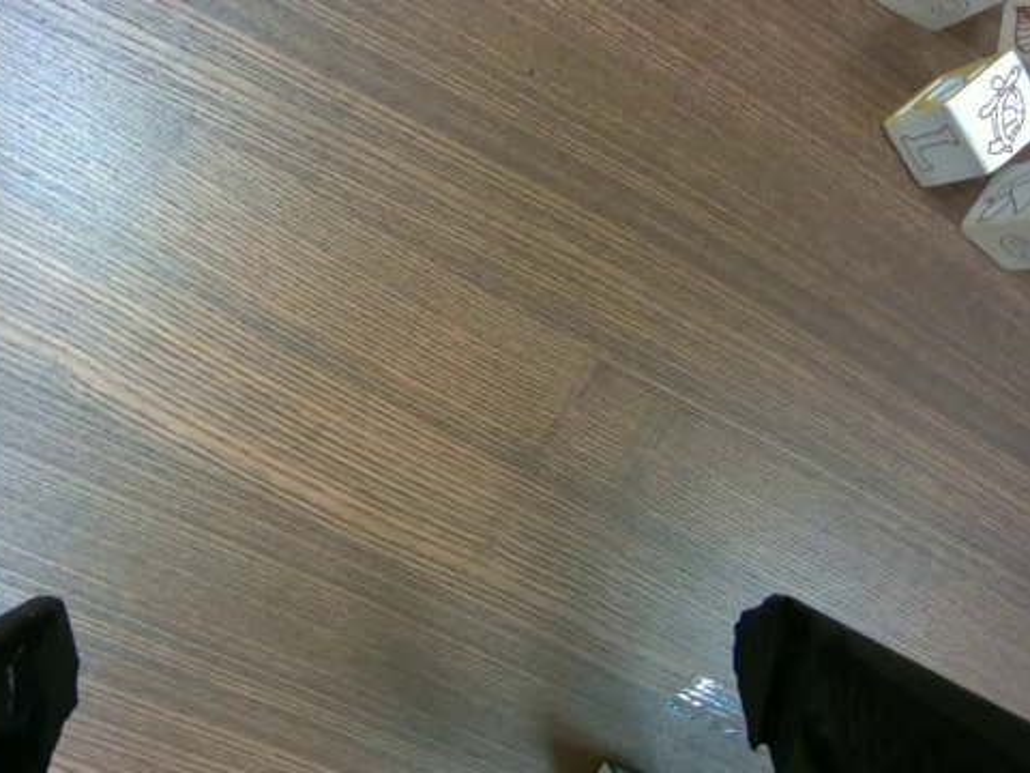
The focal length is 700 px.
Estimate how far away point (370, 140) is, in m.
0.241
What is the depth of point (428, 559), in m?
0.257
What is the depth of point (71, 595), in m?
0.242
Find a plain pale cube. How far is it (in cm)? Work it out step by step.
Pixel: (977, 114)
Opposite edges: (942, 78), (995, 169)
Size in the image = √((995 - 942)² + (169 - 78)²) = 105 px
Actual size ≈ 3.8 cm
Distance = focal length × actual size / size in the image = 700 × 3.8 / 105 = 25.3 cm
